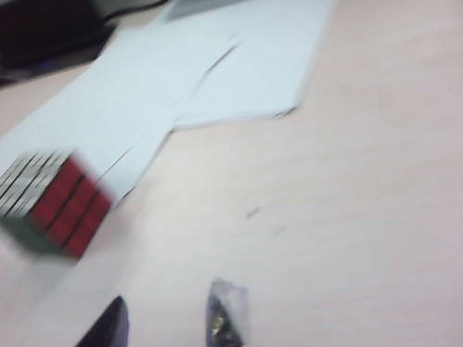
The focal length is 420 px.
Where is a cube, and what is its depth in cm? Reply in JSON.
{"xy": [46, 202], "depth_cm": 28.0}
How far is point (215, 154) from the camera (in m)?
0.329
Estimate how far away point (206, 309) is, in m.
0.234
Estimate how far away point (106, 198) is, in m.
0.330
